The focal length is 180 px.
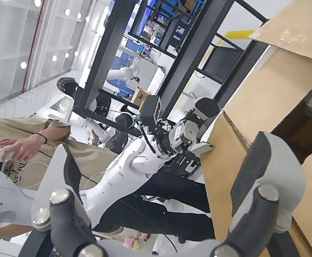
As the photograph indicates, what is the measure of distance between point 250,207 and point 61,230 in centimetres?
7.1

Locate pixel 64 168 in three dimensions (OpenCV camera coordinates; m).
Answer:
(-0.047, 0.021, 0.099)

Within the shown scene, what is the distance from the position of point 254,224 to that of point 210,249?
0.019 meters

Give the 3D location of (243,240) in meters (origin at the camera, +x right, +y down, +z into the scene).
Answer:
(0.029, 0.038, 0.060)

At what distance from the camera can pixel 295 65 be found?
226 millimetres

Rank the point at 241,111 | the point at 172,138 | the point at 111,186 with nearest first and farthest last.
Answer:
the point at 241,111
the point at 172,138
the point at 111,186

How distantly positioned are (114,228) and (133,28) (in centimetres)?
136.1

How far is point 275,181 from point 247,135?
20.7cm

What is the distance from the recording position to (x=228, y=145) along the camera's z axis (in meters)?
0.295

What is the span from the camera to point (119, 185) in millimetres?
540

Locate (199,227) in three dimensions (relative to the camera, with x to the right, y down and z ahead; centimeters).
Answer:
(20.1, 47.4, 86.1)

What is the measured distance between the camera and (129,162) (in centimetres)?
50.1

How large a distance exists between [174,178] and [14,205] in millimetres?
586

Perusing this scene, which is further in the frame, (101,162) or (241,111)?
(101,162)

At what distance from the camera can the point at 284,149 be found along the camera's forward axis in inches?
3.23

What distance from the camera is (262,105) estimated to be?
25.9 cm

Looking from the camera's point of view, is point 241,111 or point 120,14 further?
point 120,14

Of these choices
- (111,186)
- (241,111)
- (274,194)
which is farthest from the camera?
(111,186)

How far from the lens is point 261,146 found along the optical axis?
8.9cm

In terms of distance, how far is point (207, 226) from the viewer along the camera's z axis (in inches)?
34.62

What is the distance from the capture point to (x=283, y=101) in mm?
226

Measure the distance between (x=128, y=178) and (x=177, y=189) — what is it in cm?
38.4

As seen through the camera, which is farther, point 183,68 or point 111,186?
point 183,68
